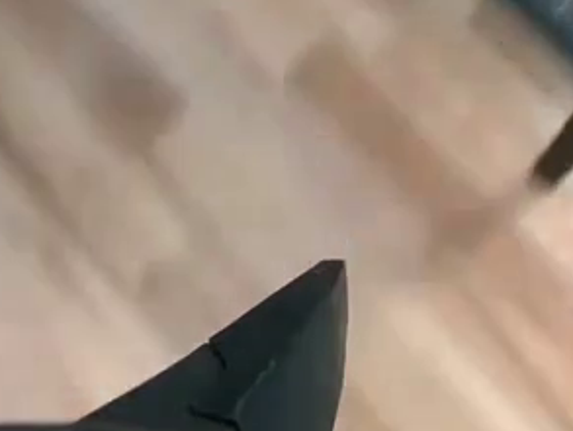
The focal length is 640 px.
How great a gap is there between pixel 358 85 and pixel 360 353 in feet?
0.451

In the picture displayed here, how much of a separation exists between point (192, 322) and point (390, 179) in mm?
119

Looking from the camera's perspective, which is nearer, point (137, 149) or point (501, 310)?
point (501, 310)

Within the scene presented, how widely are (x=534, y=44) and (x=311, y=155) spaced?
0.135 meters

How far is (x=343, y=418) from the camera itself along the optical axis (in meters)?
0.308

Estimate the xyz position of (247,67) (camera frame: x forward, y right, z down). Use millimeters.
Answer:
(343, -19, -79)

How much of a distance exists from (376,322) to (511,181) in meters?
0.099

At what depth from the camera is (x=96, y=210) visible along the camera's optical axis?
343mm

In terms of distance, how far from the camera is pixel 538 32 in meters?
0.188

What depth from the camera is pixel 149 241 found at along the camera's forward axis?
33.7 centimetres

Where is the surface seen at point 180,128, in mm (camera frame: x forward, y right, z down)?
(344, -52, -45)

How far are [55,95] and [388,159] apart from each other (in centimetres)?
17.6

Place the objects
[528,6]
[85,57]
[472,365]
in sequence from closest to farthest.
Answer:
[528,6]
[472,365]
[85,57]

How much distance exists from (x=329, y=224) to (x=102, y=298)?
0.115 metres

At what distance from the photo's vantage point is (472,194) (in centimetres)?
31.4

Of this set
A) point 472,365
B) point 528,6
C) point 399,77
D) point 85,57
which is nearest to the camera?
point 528,6

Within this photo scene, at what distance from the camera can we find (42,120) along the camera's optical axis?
1.167ft

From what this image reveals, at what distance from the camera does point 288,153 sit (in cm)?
33.3

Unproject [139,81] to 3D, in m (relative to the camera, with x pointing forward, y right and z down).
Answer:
(0.351, -0.074, -0.071)

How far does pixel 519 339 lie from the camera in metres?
0.300

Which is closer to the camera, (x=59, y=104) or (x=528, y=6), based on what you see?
(x=528, y=6)

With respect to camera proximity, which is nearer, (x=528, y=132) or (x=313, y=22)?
(x=528, y=132)

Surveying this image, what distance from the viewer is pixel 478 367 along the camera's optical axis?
0.988 feet
